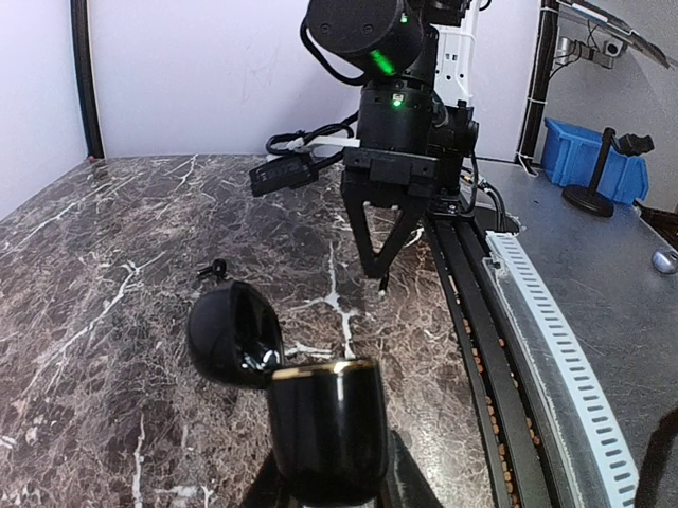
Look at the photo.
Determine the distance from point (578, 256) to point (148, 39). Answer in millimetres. Around 893 mm.
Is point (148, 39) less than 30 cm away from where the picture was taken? No.
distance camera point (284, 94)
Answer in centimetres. Somewhere near 69.0 cm.
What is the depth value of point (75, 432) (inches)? I'd say 7.8 in.
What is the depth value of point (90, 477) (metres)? Maybe 0.172 m.
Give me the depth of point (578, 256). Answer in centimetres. 41.6 cm, roughly.
